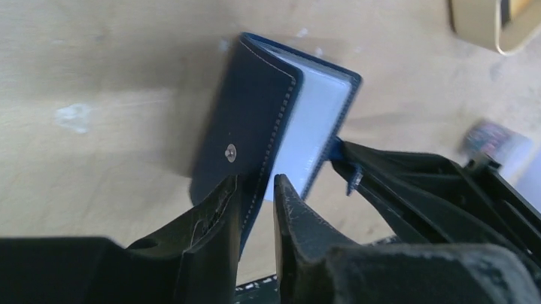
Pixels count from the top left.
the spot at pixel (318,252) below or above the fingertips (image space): Below.
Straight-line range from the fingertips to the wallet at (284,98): 1.6 in.
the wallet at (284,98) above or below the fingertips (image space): Above.
